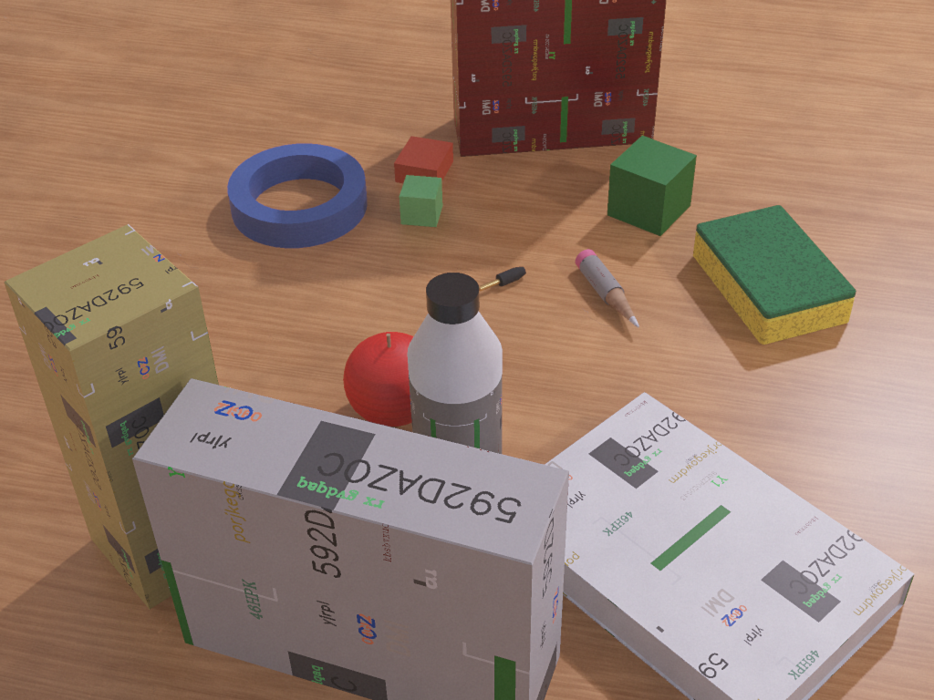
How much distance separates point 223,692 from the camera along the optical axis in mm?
717

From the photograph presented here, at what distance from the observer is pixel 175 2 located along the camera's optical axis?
1.31 meters

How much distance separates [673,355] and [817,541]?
20.2 cm

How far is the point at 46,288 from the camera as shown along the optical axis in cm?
65.2

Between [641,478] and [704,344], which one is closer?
[641,478]

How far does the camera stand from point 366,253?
3.284 feet

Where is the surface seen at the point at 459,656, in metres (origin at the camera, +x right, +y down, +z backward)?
(-0.004, 0.155, -0.653)

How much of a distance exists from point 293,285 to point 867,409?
1.386 ft

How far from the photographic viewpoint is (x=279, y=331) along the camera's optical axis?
3.073ft

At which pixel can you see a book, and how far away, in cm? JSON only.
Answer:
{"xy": [714, 562], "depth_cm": 73.9}

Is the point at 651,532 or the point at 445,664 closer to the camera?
the point at 445,664

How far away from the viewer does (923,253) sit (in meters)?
0.99

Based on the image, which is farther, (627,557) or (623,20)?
(623,20)

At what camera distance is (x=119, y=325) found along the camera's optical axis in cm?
63.1

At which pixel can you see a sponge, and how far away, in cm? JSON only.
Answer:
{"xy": [773, 274], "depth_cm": 92.5}

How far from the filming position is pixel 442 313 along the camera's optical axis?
2.357 ft

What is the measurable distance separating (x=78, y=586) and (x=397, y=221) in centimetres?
39.5

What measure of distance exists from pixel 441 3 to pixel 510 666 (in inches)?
32.46

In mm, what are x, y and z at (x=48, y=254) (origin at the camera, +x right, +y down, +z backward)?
(-325, -74, -1008)
